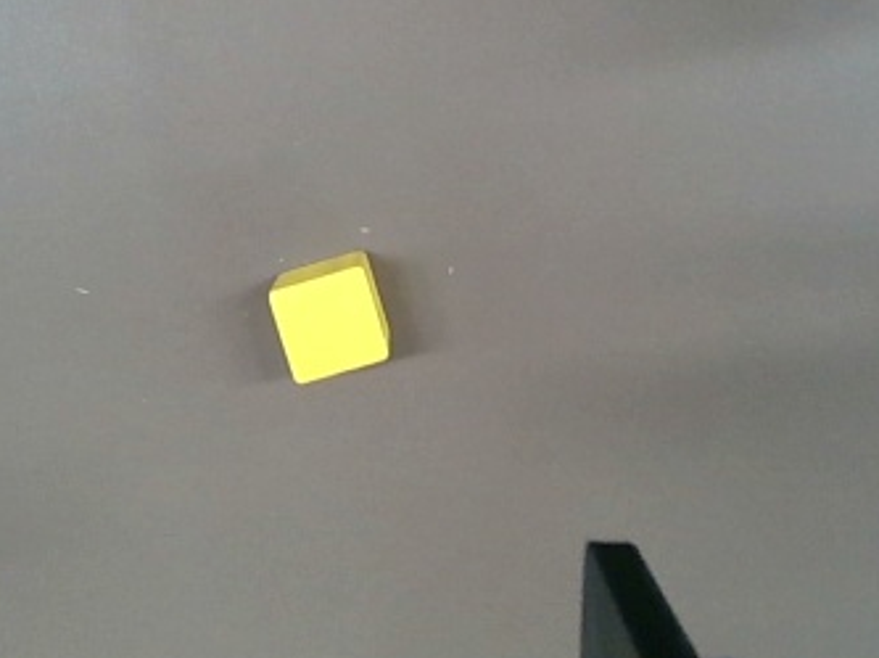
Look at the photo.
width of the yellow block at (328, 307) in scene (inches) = 1.9
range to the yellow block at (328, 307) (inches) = 19.6
